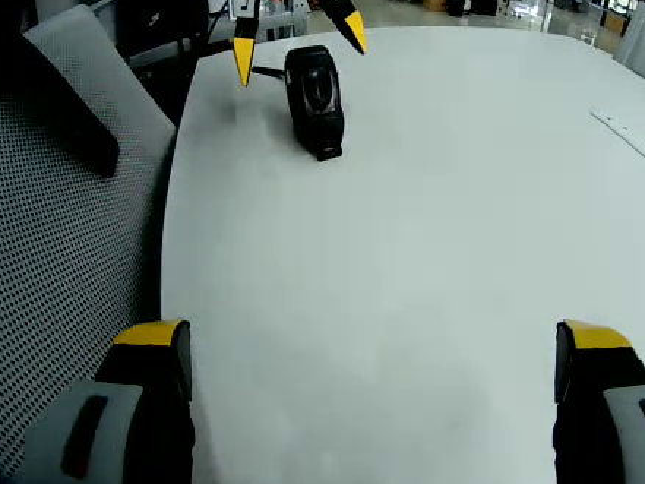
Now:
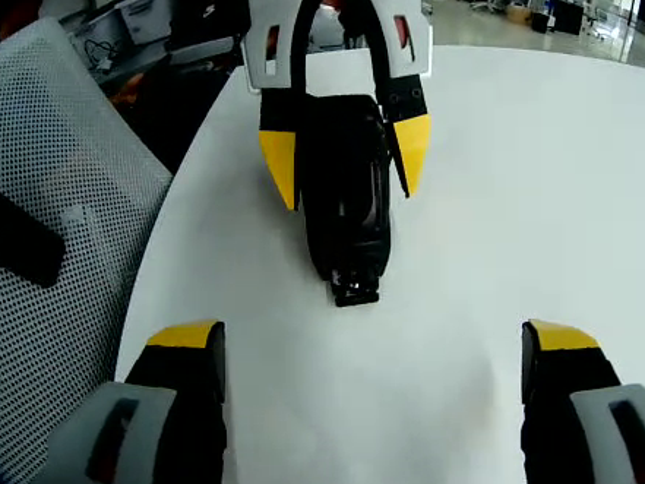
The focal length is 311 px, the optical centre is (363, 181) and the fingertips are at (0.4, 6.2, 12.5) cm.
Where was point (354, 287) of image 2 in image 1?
[327, 149]
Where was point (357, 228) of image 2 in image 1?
[323, 113]
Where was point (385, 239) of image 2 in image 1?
[341, 116]
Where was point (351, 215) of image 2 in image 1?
[316, 106]
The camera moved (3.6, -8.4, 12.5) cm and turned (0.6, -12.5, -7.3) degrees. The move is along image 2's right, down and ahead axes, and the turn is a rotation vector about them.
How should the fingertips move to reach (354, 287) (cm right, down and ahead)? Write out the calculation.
Match in image 1: (327, 149)
Lens distortion: small
With the camera's turn undone = (327, 149) rotated by (-0.6, 12.5, 7.3) degrees = (399, 152)
Shift in y = 152 − 287 = -135 px
Pixels from centre = 152 − 181 = -29 px
Depth = (focal length × move down − pixels from centre × move ahead) ÷ shift = (311 × (-8.4) − (-29) × 12.5) ÷ (-135) = (-2612.4 − (-362.5)) ÷ (-135) = -2249.9 ÷ (-135) = 16.7 cm
Right of the camera ≈ -0.5 cm
Down from the camera ≈ 5.9 cm
Offset = (right, down, depth) − fingertips = (-0.5, 5.9, 16.7) − (0.4, 6.2, 12.5) = (-0.9, -0.3, 4.2) cm
If I closed now, would that point be between the fingertips? no
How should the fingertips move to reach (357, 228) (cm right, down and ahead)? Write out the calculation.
Match in image 1: (323, 113)
Lens distortion: small
With the camera's turn undone = (323, 113) rotated by (-0.6, 12.5, 7.3) degrees = (400, 116)
Shift in y = 116 − 228 = -112 px
Pixels from centre = 116 − 181 = -65 px
Depth = (focal length × move down − pixels from centre × move ahead) ÷ shift = (311 × (-8.4) − (-65) × 12.5) ÷ (-112) = (-2612.4 − (-812.5)) ÷ (-112) = -1799.9 ÷ (-112) = 16.1 cm
Right of the camera = (x − centre x) × depth ÷ focal length = (357 − 363) × 16.1 ÷ 311 = -0.3 cm
Down from the camera = (y − centre y) × depth ÷ focal length = (228 − 181) × 16.1 ÷ 311 = 2.4 cm
Offset = (right, down, depth) − fingertips = (-0.3, 2.4, 16.1) − (0.4, 6.2, 12.5) = (-0.7, -3.8, 3.6) cm
If I closed now, would that point be between the fingertips? no
